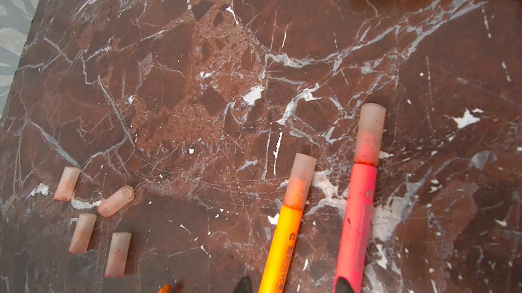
To correct an aim that landed on the pen cap at 373,113 when the orange pen at 284,238 was the target, which way in the image should it move, right or left?
(a) right (b) left
(b) left
For a viewer looking at a mirror reflection of this photo, which item sits on the left-hand side, the orange pen at 284,238 or the pen cap at 373,113?
(a) the pen cap (b) the orange pen
(a) the pen cap
If the photo were rotated 90 degrees clockwise, which would be further right: the pen cap at 373,113 or the orange pen at 284,238?
(a) the pen cap (b) the orange pen
(a) the pen cap
Which way should the camera pan to bring the pink pen at 354,240 to the centre of the view, left or right?
(a) right (b) left
(a) right
